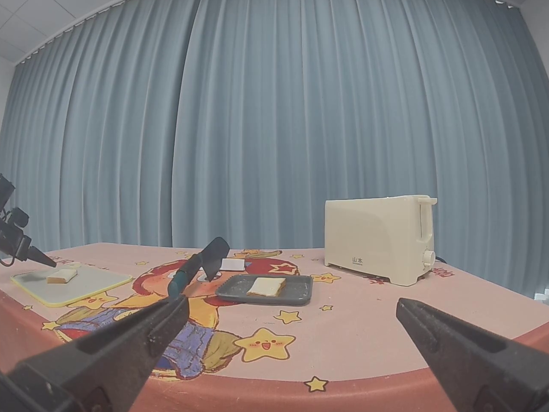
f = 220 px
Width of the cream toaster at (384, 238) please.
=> 14.8 cm
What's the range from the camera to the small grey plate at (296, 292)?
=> 34.4 cm
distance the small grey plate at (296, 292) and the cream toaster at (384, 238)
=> 18.5 cm
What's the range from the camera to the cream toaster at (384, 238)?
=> 38.8 cm
